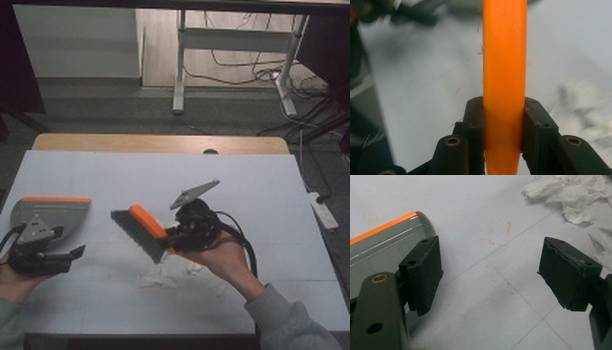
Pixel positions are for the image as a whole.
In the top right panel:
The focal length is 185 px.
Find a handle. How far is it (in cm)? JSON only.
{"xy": [505, 64], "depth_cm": 8.7}
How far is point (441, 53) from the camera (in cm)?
29.9
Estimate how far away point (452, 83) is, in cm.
27.0
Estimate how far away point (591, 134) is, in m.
0.200
